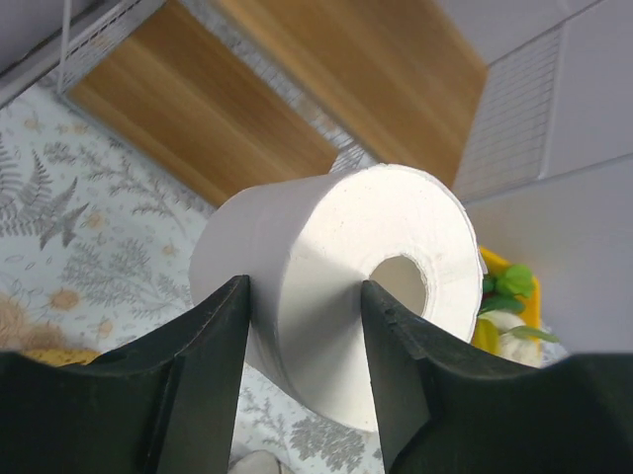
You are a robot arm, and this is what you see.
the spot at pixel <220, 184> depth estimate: 18.0in
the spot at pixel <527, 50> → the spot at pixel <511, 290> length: 15.8in
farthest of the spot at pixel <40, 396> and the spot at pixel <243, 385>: the spot at pixel <243, 385>
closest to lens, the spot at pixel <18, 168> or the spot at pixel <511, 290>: the spot at pixel <18, 168>
